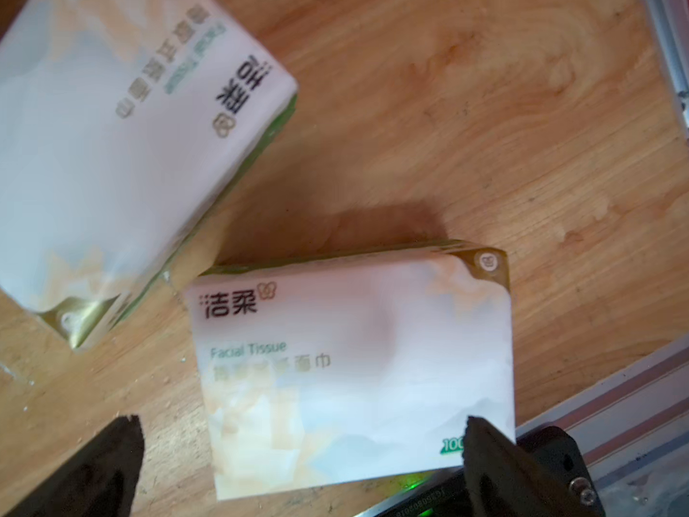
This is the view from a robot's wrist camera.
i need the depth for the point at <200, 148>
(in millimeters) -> 117
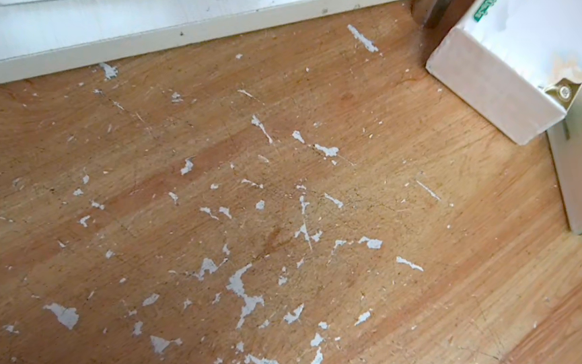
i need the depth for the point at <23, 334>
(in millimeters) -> 245
